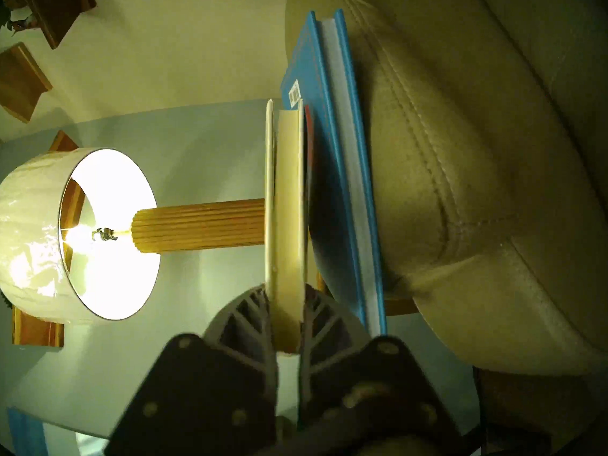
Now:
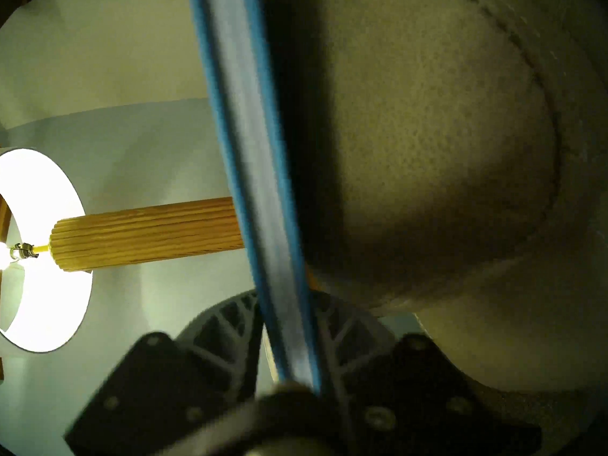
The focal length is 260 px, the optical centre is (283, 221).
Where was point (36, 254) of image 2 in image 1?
[115, 237]
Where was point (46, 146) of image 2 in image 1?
[115, 142]
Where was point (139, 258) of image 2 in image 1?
[205, 245]
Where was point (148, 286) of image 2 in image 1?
[205, 269]
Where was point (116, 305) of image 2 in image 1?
[177, 284]
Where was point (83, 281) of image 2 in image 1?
[153, 262]
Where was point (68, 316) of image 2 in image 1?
[138, 291]
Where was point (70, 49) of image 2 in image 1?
[135, 55]
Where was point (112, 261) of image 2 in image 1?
[183, 246]
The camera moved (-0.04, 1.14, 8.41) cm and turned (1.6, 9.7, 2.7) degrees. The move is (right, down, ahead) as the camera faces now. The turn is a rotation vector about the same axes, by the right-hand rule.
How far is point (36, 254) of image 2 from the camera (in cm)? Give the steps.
In image 1: (115, 237)
Lens distortion: too large to triangulate
Depth by eye ≈ 50.6 cm
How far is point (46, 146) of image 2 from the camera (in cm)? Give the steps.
In image 1: (115, 142)
Lens distortion: too large to triangulate
Depth by eye ≈ 100.1 cm
